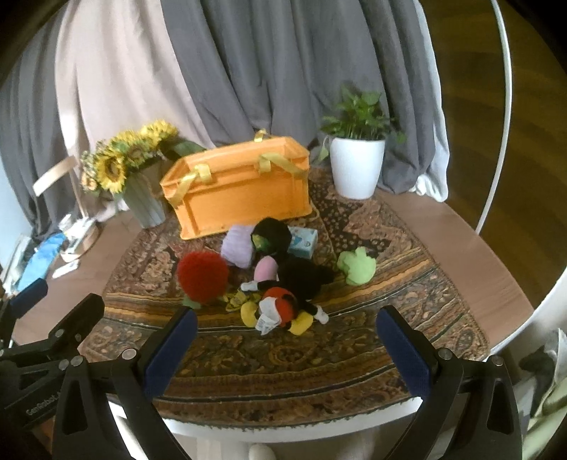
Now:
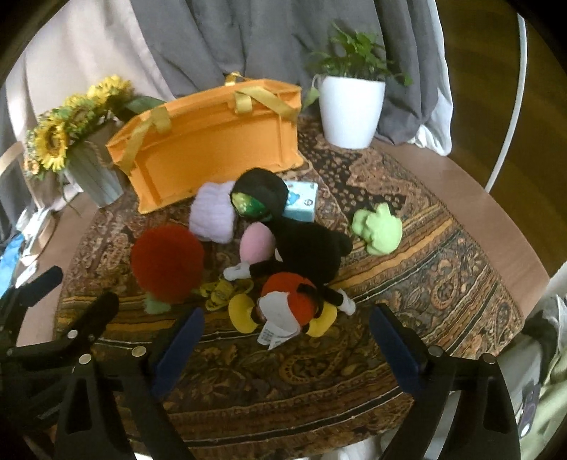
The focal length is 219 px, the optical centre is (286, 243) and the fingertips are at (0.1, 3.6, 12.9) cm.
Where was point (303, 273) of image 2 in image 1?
[289, 289]
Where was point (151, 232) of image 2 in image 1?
[191, 255]
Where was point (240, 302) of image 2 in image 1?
[248, 306]
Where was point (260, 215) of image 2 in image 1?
[269, 251]
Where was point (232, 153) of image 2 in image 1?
[255, 202]
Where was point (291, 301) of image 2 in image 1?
[278, 304]
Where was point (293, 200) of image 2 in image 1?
[296, 241]
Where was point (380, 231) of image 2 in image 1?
[355, 268]
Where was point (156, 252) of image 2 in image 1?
[194, 269]
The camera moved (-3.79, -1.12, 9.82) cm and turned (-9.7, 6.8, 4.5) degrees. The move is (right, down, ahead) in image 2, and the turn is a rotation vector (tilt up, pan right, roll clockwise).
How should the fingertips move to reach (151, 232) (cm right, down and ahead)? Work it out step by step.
Match in image 1: (191, 255)
Lens distortion: too large to triangulate
Depth: about 18.7 cm
Right of the camera: about -13.5 cm
Down from the camera: about -1.1 cm
From the fingertips = (right, down, depth) - fingertips = (-13.5, -1.1, 18.7) - (0.1, 3.6, 12.9) = (-13.6, -4.7, 5.8) cm
Is that point where the fingertips would close? no
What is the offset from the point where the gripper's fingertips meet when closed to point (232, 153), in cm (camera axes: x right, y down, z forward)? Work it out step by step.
Match in image 1: (255, 202)
Lens distortion: too large to triangulate
Depth: about 30.3 cm
Right of the camera: about -8.2 cm
Down from the camera: about -13.8 cm
From the fingertips = (right, down, depth) - fingertips = (-8.2, -13.8, 30.3) - (0.1, 3.6, 12.9) = (-8.3, -17.4, 17.4) cm
Is that point where the fingertips would close? no
